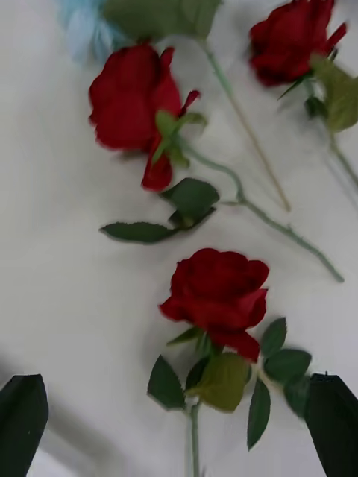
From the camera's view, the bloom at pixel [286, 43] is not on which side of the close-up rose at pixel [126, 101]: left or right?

left

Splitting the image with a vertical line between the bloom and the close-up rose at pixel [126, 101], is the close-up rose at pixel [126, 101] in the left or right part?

left

